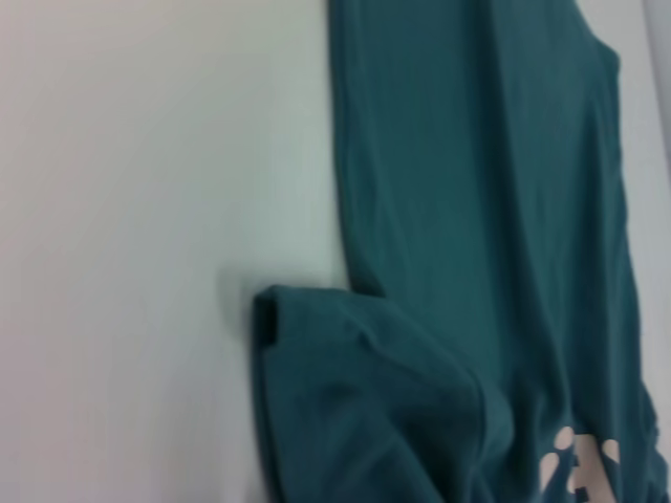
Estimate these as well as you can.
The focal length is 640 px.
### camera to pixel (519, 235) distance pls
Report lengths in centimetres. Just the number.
36.3

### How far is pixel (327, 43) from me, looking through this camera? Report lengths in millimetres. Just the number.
273

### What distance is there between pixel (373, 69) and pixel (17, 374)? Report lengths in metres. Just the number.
0.210

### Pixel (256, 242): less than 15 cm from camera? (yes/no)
No

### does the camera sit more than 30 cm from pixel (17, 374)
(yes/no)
No

